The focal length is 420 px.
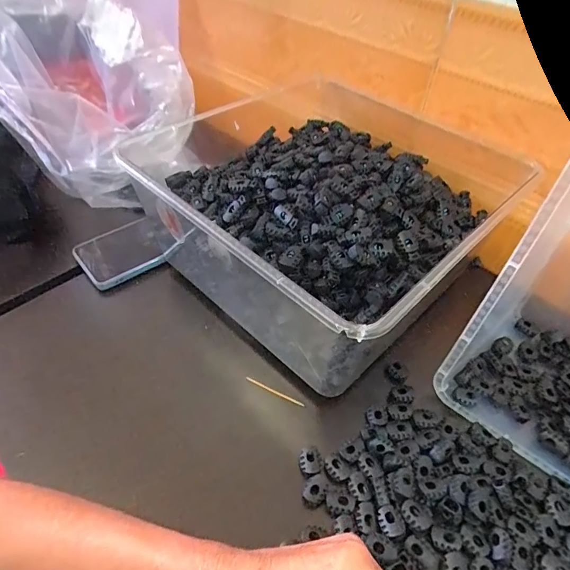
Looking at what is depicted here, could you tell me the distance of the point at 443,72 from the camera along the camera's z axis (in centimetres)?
43.8

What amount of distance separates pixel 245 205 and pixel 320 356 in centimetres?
15.6

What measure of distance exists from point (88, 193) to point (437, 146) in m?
0.401

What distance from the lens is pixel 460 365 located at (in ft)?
1.248

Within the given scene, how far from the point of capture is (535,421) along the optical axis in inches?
14.17

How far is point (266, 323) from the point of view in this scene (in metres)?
0.377

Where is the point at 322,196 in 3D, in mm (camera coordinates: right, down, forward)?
(32, -77, 362)

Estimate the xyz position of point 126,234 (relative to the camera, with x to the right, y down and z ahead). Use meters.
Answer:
(-0.206, -0.066, 0.542)

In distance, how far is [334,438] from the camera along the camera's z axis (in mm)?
347

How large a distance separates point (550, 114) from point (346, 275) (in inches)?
10.25

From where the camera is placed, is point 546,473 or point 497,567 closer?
point 497,567

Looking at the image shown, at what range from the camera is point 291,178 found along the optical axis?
389 millimetres

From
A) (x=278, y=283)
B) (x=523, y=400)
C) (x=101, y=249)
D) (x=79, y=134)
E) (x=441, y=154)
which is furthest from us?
(x=101, y=249)

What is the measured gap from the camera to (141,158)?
43.2 cm

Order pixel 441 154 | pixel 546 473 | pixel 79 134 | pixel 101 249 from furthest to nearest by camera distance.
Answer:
pixel 101 249, pixel 441 154, pixel 79 134, pixel 546 473

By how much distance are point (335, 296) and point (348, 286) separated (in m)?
0.014

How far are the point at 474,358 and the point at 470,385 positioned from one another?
28 mm

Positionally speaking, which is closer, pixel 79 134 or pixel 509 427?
pixel 509 427

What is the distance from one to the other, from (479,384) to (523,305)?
12.2 cm

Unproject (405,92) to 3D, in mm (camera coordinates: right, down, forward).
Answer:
(137, -218, 472)

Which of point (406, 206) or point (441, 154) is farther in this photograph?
point (441, 154)

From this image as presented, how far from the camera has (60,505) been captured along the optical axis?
0.851ft

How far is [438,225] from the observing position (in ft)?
1.275
